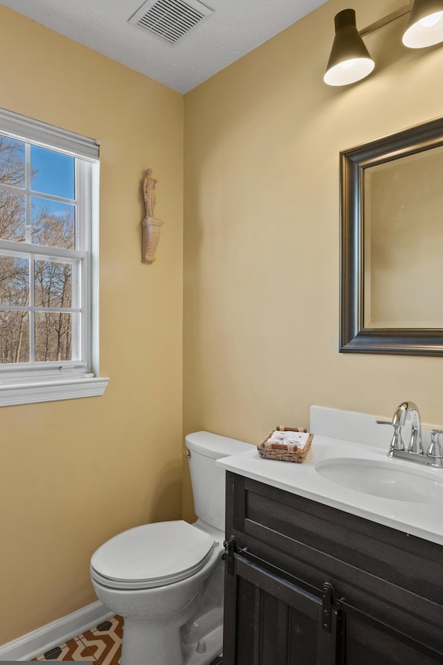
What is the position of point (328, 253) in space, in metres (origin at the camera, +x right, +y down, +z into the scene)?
(0.41, -0.31, 1.64)

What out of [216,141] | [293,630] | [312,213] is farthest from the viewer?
[216,141]

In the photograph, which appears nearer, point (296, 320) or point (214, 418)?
point (296, 320)

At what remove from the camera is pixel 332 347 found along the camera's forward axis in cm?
163

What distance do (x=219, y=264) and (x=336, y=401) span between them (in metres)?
0.89

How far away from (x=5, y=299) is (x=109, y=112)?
3.30ft

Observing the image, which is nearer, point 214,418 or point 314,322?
point 314,322

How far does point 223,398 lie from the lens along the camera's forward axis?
2.08m

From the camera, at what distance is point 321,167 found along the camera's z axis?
1.66 m

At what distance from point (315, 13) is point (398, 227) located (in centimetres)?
97

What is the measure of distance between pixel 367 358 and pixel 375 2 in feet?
4.14

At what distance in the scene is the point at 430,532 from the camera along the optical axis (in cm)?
88

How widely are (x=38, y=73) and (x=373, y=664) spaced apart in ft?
7.49

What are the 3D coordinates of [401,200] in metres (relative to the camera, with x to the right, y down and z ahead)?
(0.61, -0.45, 1.43)

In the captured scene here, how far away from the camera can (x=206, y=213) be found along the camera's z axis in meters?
2.17

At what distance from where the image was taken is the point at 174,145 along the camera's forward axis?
7.46 feet

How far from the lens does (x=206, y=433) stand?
2120mm

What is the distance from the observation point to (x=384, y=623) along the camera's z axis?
968 mm

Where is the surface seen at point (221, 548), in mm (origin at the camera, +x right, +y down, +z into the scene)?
(-1, 867, 1728)

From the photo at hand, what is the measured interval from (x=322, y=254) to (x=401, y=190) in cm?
36

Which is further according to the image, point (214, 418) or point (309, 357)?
point (214, 418)

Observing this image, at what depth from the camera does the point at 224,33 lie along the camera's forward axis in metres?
1.81

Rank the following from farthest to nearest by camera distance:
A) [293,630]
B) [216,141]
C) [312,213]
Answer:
1. [216,141]
2. [312,213]
3. [293,630]
